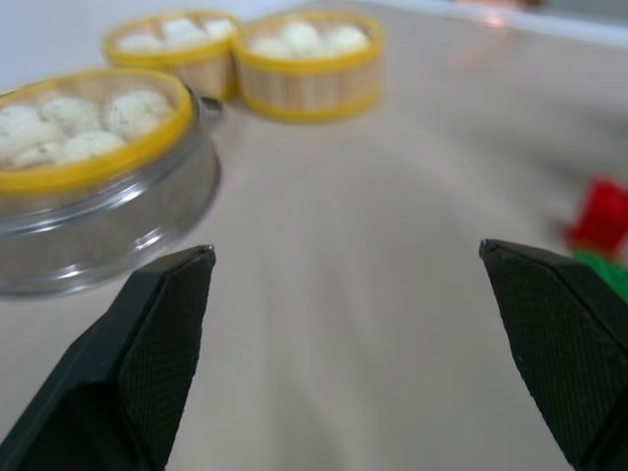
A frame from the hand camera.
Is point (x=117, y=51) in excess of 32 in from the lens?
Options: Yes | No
No
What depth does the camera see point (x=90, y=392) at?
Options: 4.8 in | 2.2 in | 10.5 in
2.2 in
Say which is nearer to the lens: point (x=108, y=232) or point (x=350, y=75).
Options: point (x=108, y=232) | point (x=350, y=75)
point (x=108, y=232)
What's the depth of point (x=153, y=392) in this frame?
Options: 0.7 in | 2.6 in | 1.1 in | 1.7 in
2.6 in
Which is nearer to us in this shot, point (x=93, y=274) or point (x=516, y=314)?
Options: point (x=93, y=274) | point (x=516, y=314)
point (x=516, y=314)
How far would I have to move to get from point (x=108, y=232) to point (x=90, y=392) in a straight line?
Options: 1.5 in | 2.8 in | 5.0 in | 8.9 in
8.9 in
